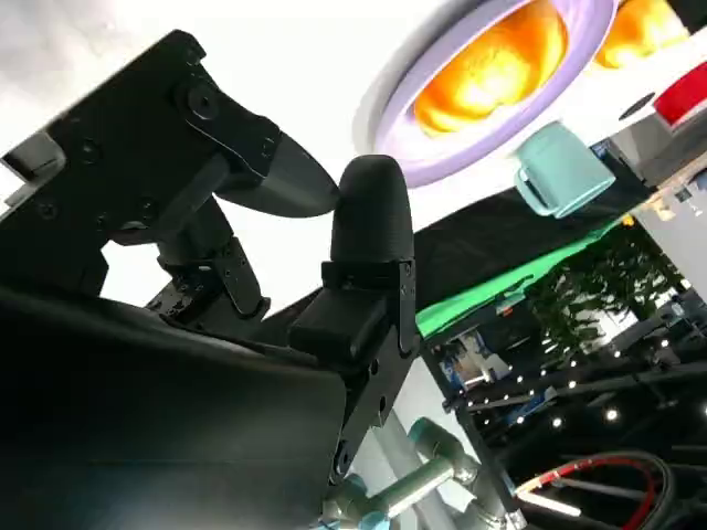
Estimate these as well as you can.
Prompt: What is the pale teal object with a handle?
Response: A mug

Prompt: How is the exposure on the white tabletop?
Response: Overexposed and washed out

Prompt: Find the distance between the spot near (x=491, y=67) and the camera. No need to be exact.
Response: 0.25 metres

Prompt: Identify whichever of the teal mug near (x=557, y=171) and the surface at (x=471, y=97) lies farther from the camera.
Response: The teal mug near (x=557, y=171)

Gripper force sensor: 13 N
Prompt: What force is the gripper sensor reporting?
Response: The gripper force sensor reads 13 N.

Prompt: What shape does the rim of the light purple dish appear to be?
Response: Oval

